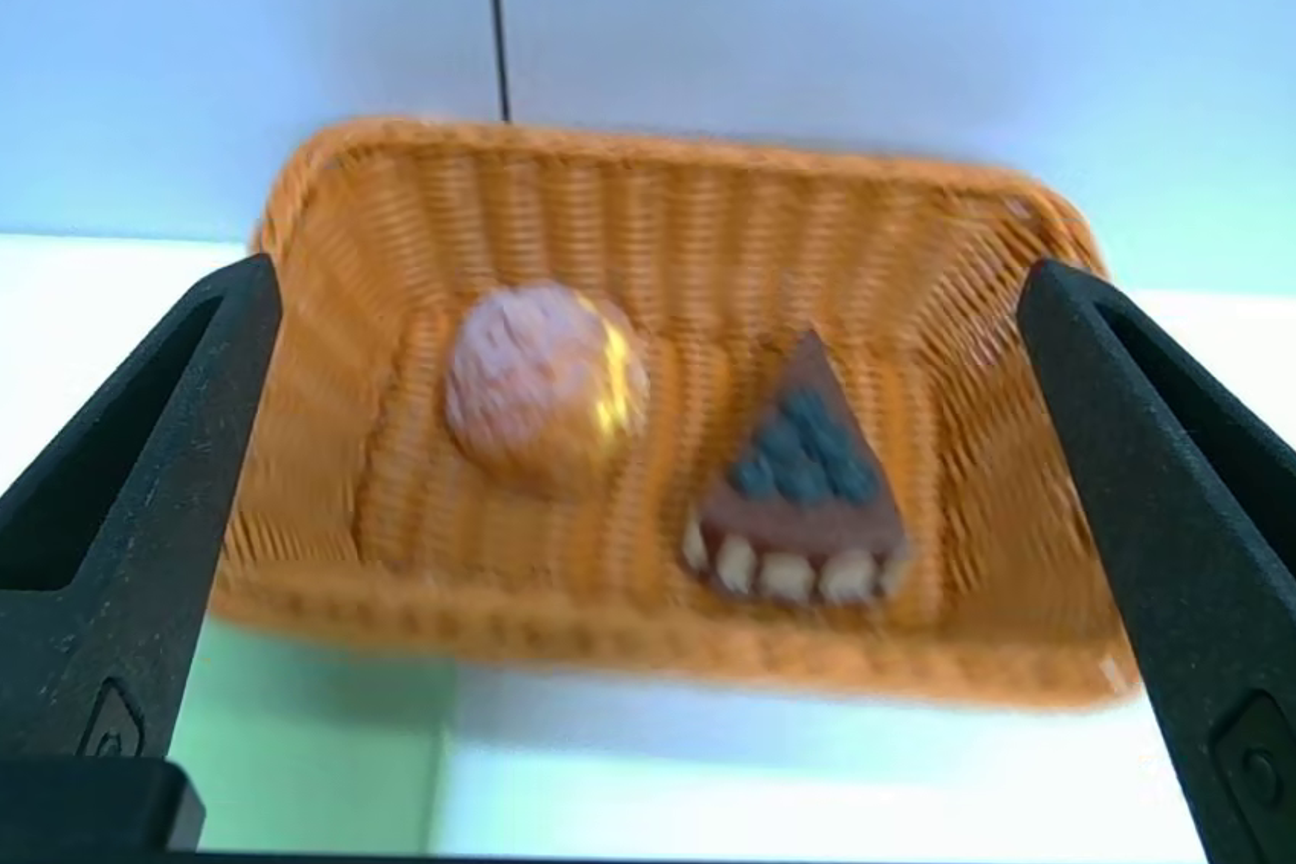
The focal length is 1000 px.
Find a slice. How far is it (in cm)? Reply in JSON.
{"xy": [802, 490], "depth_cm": 32.2}
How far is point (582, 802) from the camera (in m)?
0.333
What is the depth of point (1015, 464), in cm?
34.6
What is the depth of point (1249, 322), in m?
0.445
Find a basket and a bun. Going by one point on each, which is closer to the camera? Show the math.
Basket: pixel (646, 222), depth ≈ 39.8 cm
Bun: pixel (541, 385), depth ≈ 34.0 cm
Depths: 34.0 < 39.8
Closer: bun
